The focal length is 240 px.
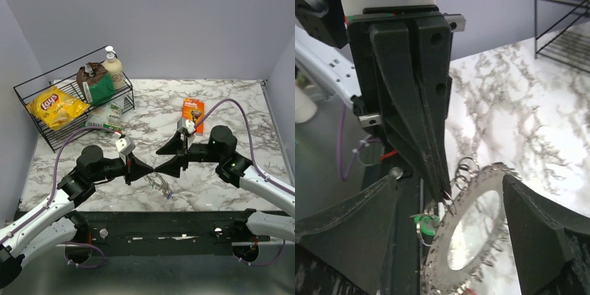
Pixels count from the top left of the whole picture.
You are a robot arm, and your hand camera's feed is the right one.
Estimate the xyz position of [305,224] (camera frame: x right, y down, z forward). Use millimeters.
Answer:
(-44, 25, 81)

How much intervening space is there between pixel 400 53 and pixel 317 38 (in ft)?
0.57

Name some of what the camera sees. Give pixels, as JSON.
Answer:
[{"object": "green key", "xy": [422, 223]}]

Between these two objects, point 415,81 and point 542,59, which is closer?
point 415,81

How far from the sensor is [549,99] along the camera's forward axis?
48.7cm

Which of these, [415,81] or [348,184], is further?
[348,184]

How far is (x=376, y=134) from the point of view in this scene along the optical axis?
46.3cm

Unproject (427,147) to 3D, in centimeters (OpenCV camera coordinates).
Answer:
(-1.0, 0.0, 17.0)

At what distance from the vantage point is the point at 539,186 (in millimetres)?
388

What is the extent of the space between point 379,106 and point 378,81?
42 millimetres

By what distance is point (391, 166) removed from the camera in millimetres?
509

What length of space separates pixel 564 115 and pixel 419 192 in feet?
1.04

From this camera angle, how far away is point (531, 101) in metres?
0.50

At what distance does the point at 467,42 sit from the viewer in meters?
0.66

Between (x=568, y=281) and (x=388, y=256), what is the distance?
15.29 inches

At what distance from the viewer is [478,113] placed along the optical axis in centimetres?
52.7

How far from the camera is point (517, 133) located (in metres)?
0.46

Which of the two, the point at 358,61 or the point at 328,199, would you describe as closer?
the point at 358,61
